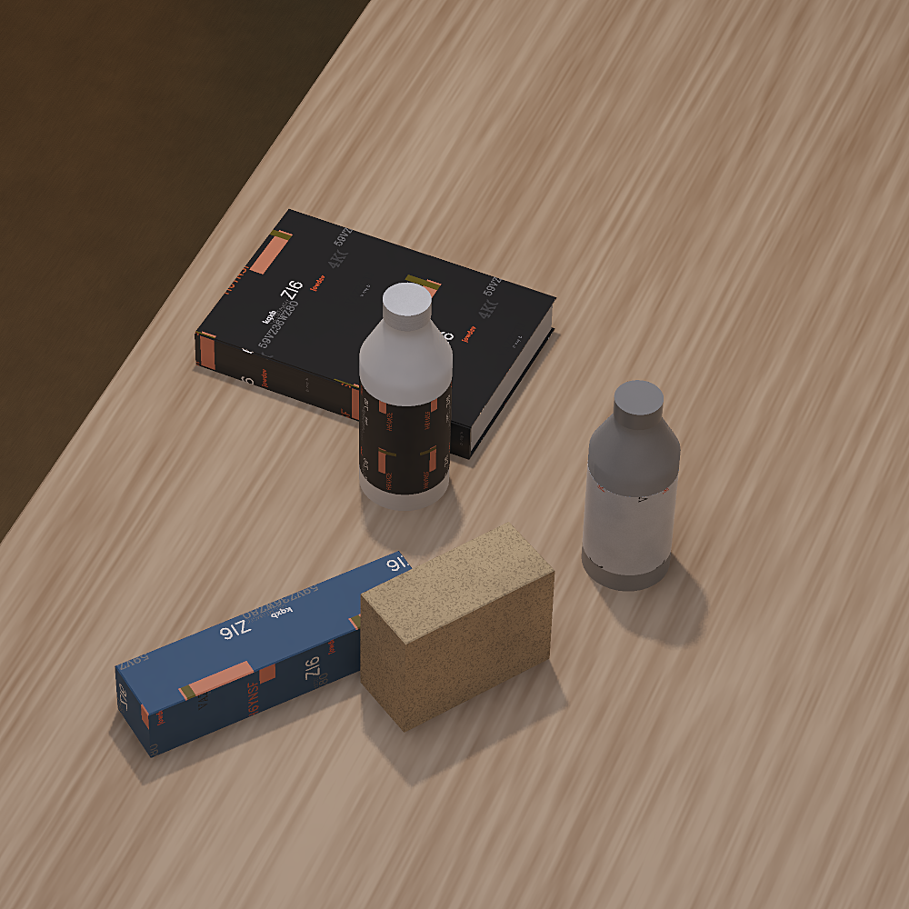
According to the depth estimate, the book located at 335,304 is 2.36 meters from the camera.
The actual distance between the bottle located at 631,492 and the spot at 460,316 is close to 0.25 meters.
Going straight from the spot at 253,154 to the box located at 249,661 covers 1.62 meters.
